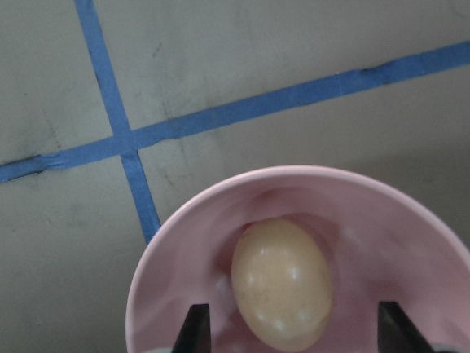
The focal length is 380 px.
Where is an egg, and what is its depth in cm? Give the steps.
Pixel: (281, 277)
Edge pixels: (264, 221), (300, 349)
Size in the image = √((300 − 264)² + (349 − 221)²) = 133 px
Real size ≈ 5.7 cm
Depth = focal length × real size ÷ size in the image = 380 × 5.7 ÷ 133 = 16.3 cm
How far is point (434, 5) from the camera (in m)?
0.16
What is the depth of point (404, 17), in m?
0.17
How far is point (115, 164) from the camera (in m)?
0.20
